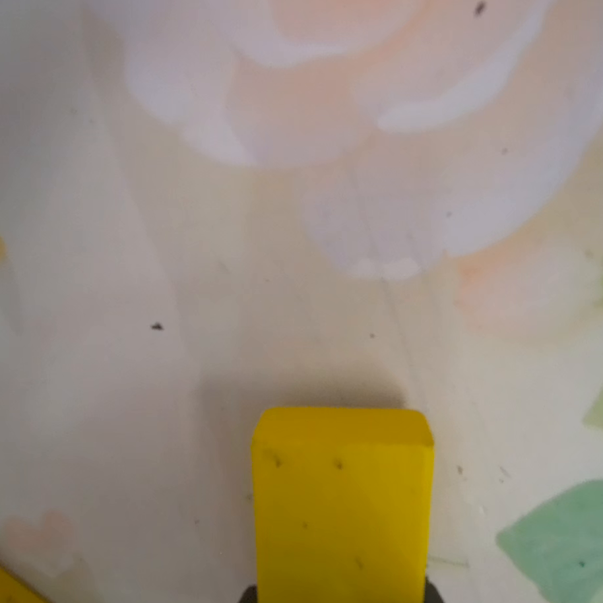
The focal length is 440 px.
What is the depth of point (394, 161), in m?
0.077
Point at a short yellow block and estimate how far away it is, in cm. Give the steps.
Position in the image: (342, 512)
Opposite edges: (257, 588), (423, 588)
Size in pixels = 423 - 257 = 166 px
Physical size ≈ 3.0 cm
Depth = focal length × physical size / size in pixels = 440 × 3.0 / 166 = 8.0 cm
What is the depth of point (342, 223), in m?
0.080
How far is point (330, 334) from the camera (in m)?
0.086
